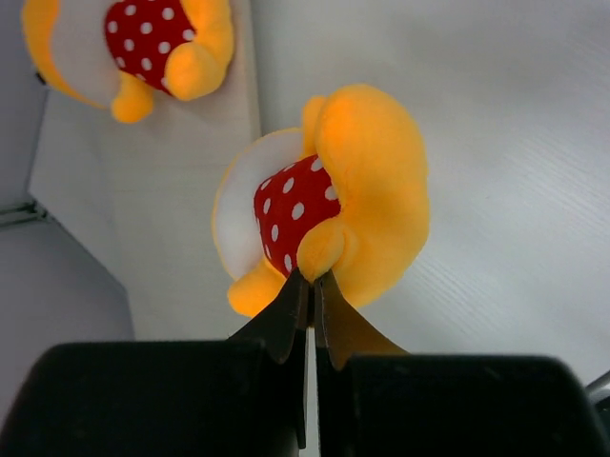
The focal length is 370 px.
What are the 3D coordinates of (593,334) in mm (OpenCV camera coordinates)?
(236, 88, 306)

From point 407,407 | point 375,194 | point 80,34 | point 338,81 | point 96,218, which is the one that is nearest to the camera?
point 407,407

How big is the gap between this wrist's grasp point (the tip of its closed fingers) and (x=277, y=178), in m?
0.057

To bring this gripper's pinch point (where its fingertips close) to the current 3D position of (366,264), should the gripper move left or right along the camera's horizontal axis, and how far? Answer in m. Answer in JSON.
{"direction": "right", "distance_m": 0.021}

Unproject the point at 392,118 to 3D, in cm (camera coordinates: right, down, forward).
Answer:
(3.1, -4.2, 14.2)

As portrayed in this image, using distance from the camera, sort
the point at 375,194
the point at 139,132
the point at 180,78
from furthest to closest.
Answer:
the point at 139,132 → the point at 180,78 → the point at 375,194

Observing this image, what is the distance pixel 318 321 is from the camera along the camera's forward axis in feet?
0.298

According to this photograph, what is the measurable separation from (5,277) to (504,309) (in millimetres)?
654

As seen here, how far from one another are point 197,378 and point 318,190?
4.98 inches

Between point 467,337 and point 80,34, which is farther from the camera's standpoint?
point 467,337

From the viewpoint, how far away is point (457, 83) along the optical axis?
30.2cm

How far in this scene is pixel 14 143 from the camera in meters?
0.554

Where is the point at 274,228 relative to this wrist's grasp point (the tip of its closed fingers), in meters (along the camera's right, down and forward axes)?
(-0.017, -0.020, 0.023)

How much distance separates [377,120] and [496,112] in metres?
0.208

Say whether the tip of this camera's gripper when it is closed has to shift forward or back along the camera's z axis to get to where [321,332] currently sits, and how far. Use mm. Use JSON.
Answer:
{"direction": "back", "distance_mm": 66}

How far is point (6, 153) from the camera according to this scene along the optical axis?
1.821ft

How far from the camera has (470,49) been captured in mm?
293

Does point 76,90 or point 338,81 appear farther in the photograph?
point 338,81

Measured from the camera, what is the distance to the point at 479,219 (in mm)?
321

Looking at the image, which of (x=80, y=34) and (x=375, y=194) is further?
(x=80, y=34)

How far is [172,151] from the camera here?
365 millimetres

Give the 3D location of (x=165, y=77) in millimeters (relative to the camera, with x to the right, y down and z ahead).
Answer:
(-105, -110, 268)

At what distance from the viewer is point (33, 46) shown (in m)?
0.280

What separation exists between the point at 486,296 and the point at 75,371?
1.165 feet

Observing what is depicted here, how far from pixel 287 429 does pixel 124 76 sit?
1.028ft

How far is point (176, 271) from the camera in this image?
404 millimetres

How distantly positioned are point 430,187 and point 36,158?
582 millimetres
